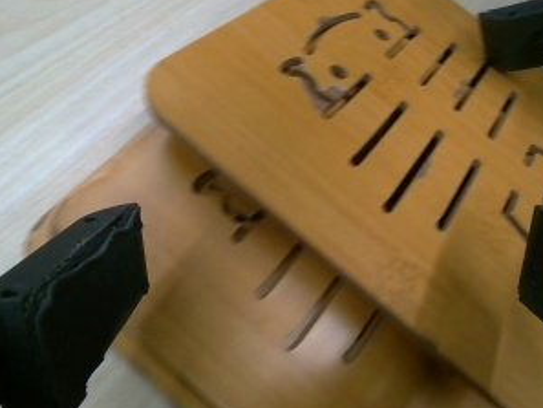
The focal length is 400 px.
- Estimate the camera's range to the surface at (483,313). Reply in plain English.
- I'd say 103 millimetres.
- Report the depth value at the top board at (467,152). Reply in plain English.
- About 127 millimetres.
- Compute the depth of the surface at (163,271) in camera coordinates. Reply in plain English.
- It's 113 millimetres away.
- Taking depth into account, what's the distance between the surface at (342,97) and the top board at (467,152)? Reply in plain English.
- Approximately 45 millimetres.
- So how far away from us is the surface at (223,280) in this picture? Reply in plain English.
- I'd estimate 114 millimetres.
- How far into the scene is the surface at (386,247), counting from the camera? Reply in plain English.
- 103 millimetres or so.
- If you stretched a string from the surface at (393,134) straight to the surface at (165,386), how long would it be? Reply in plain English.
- That's roughly 97 millimetres.
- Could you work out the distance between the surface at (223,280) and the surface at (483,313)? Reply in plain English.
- Roughly 71 millimetres.
